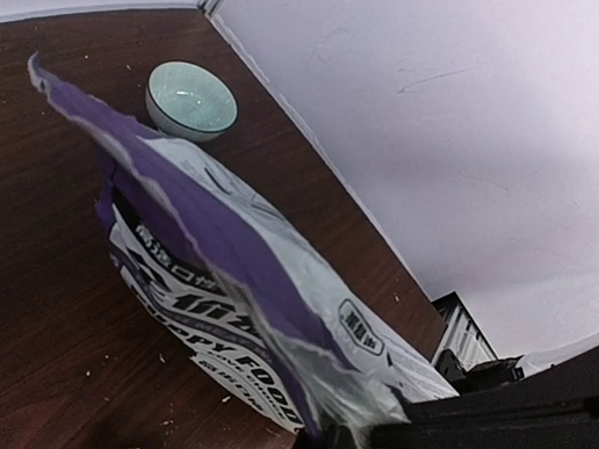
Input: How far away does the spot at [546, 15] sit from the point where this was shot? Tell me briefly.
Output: 40.6 cm or so.
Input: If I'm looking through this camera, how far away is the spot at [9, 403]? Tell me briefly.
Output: That's 21.3 cm.
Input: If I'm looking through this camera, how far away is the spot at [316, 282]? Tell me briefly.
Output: Roughly 12.3 cm.
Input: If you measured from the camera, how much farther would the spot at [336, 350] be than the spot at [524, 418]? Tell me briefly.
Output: Approximately 4.2 cm.
